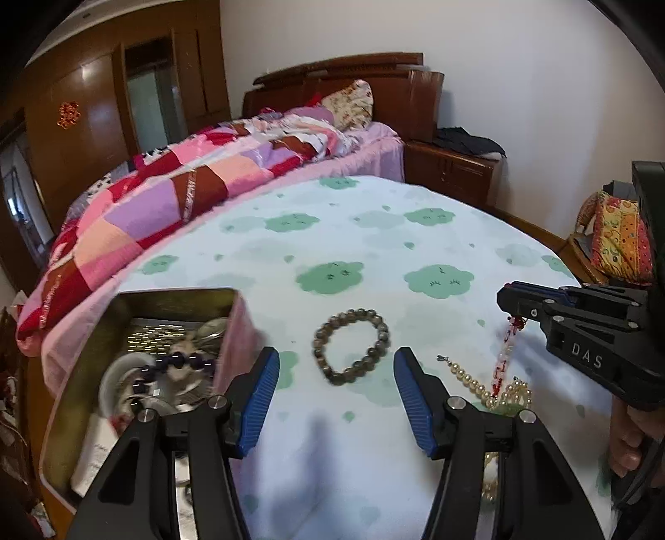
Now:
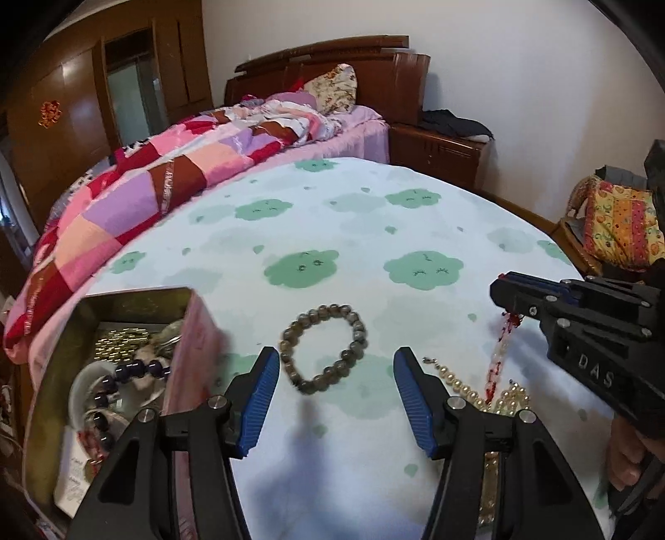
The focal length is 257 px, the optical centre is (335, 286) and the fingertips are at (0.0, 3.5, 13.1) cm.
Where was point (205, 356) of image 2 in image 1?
[245, 350]
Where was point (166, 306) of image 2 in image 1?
[202, 306]
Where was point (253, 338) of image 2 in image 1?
[287, 337]
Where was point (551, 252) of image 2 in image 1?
[554, 266]
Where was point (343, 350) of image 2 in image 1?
[369, 348]
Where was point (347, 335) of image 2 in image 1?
[372, 335]
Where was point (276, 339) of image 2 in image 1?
[309, 338]
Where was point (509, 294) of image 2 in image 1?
[514, 300]
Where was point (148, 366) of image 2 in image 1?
[188, 358]
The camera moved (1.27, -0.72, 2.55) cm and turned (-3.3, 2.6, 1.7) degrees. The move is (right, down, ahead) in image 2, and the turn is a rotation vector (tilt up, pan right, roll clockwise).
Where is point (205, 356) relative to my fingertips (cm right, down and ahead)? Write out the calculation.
Same point in image 1: (245, 350)
Lens distortion: too large to triangulate
Depth by eye ≈ 14.6 cm
Right of the camera ≈ -8.4 cm
Down from the camera ≈ 4.5 cm
Offset = (right, down, depth) - fingertips = (-8.4, 4.5, 14.6) - (0.0, 3.5, 13.1) = (-8.4, 1.0, 1.5) cm
Between the fingers? no
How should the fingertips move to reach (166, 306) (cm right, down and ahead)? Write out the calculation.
Same point in image 1: (202, 306)
Lens distortion: too large to triangulate
Depth by eye ≈ 16.4 cm
Right of the camera ≈ -12.9 cm
Down from the camera ≈ 1.5 cm
Offset = (right, down, depth) - fingertips = (-12.9, 1.5, 16.4) - (0.0, 3.5, 13.1) = (-12.9, -2.0, 3.3) cm
Between the fingers? no
